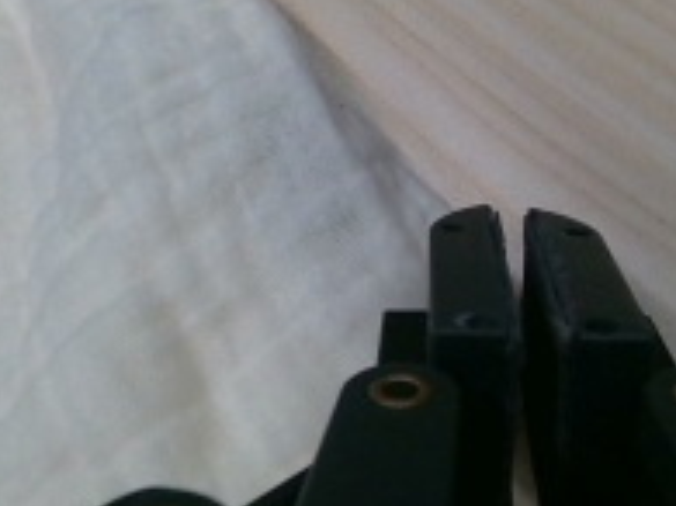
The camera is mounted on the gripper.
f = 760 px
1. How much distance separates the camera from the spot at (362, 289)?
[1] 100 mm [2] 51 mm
1
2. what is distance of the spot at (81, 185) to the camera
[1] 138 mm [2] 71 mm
1
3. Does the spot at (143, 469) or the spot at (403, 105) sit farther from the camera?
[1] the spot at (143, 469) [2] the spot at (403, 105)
2
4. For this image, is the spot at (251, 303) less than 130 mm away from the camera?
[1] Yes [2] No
1
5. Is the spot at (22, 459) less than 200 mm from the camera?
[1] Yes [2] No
1
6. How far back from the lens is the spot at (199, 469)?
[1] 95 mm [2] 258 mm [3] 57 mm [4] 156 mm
1
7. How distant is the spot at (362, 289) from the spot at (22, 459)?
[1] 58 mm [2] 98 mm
1
